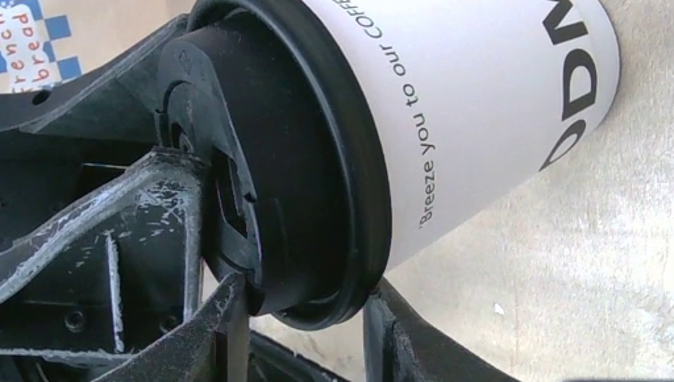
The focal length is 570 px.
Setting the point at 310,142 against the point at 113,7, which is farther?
the point at 113,7

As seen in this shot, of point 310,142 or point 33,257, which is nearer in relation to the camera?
point 310,142

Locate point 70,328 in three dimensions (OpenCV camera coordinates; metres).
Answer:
(-0.084, 0.043, 0.174)

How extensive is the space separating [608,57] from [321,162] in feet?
0.343

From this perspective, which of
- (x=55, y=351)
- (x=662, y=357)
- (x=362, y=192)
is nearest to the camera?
(x=362, y=192)

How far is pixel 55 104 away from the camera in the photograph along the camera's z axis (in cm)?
19.3

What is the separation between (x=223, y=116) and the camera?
0.118m

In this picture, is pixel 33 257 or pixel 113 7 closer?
pixel 33 257

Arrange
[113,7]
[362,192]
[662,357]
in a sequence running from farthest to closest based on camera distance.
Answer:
[113,7]
[662,357]
[362,192]

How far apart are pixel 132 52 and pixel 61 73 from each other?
0.572ft

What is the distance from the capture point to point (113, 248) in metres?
0.153

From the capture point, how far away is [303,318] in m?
0.137

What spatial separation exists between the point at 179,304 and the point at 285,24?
0.318 ft

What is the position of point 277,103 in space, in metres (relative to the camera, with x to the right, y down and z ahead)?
(-0.012, -0.018, 0.118)

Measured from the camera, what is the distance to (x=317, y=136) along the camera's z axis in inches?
4.65

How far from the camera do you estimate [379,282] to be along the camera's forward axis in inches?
5.11

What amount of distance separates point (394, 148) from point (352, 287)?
0.031 meters

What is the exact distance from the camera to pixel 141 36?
33.7cm

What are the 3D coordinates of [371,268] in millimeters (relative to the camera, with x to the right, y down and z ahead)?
(7, 16, 120)

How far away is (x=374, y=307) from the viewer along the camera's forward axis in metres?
0.117

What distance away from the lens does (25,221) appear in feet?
0.658

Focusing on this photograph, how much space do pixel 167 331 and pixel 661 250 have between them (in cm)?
16.2

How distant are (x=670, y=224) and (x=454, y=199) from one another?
0.297ft
